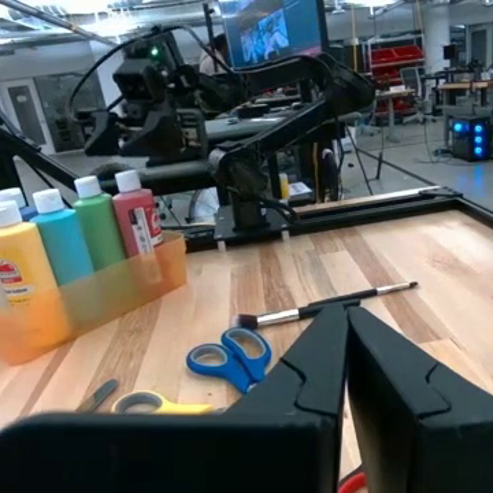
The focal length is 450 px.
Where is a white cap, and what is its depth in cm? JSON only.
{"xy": [4, 212], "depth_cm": 45.9}
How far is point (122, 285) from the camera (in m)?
0.55
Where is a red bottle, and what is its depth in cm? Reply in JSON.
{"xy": [134, 199], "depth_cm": 54.5}
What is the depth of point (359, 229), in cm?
74.7
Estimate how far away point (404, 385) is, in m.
0.07
